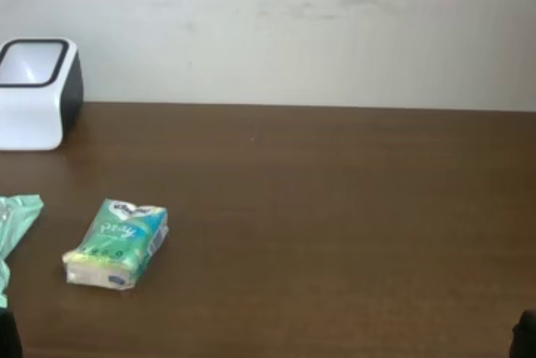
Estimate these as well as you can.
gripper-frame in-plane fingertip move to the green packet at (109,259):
0.101 metres left, then 0.123 metres down
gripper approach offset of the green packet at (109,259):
0.194 metres
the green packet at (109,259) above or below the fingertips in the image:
above
